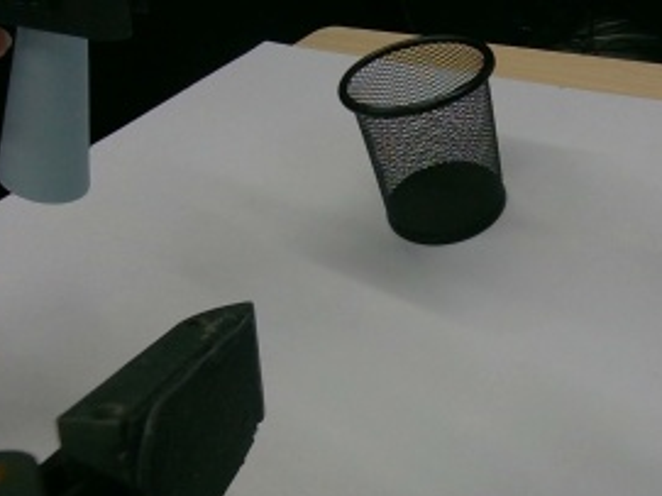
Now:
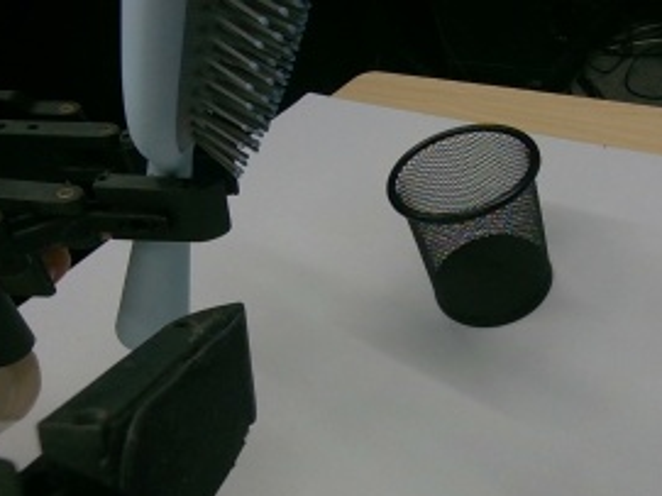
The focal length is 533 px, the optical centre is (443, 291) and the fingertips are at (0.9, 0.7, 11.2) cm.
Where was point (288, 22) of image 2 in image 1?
out of view
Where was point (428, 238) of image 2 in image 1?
[377, 133]
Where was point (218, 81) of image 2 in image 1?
out of view
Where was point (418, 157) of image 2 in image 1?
[374, 64]
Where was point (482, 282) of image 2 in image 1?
[434, 203]
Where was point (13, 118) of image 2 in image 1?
out of view
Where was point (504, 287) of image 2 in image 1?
[457, 206]
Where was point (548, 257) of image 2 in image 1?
[503, 178]
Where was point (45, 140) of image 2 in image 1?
out of view
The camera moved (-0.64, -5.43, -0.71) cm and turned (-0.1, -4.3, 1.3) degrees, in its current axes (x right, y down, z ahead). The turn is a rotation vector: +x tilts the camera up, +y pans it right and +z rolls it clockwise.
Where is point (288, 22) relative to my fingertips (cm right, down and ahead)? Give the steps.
Match in image 1: out of view, so can't triangulate
Depth by eye: about 15.1 cm
Right of the camera = (x - centre x) * depth / focal length = (288 - 443) * 15.1 / 533 = -4.4 cm
Down from the camera = (y - centre y) * depth / focal length = (22 - 291) * 15.1 / 533 = -7.6 cm
Offset = (right, down, depth) - fingertips = (-4.4, -7.6, 15.1) - (0.9, 0.7, 11.2) = (-5.3, -8.3, 3.9) cm
Between the fingers? no
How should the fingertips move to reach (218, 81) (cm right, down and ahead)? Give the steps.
Match in image 1: out of view, so can't triangulate
Depth by eye: about 15.0 cm
Right of the camera = (x - centre x) * depth / focal length = (218 - 443) * 15.0 / 533 = -6.3 cm
Down from the camera = (y - centre y) * depth / focal length = (81 - 291) * 15.0 / 533 = -5.9 cm
Offset = (right, down, depth) - fingertips = (-6.3, -5.9, 15.0) - (0.9, 0.7, 11.2) = (-7.2, -6.6, 3.8) cm
Between the fingers? no
